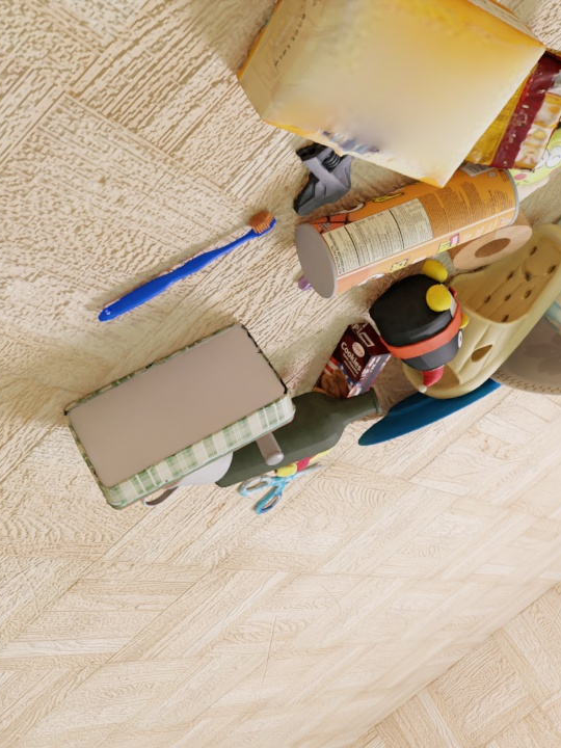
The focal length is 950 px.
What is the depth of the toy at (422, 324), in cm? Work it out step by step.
Edge pixels: (381, 293), (440, 378)
Actual span across the view ≈ 11.7 cm
Span in pixels = √((440 - 381)² + (378 - 293)²) = 103 px
Depth = focal length × actual span / span in pixels = 950 × 11.7 / 103 = 107.9 cm
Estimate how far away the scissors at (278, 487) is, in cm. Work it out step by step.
Edge pixels: (255, 513), (317, 463)
Actual span across the view ≈ 10.9 cm
Span in pixels = √((317 - 255)² + (513 - 463)²) = 80 px
Depth = focal length × actual span / span in pixels = 950 × 10.9 / 80 = 129.4 cm
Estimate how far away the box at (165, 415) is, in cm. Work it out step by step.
Edge pixels: (84, 460), (274, 368)
Actual span across the view ≈ 20.8 cm
Span in pixels = √((274 - 84)² + (460 - 368)²) = 211 px
Depth = focal length × actual span / span in pixels = 950 × 20.8 / 211 = 93.6 cm
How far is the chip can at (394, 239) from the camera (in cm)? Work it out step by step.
Edge pixels: (300, 266), (516, 190)
Actual span across the view ≈ 22.5 cm
Span in pixels = √((516 - 300)² + (266 - 190)²) = 229 px
Depth = focal length × actual span / span in pixels = 950 × 22.5 / 229 = 93.3 cm
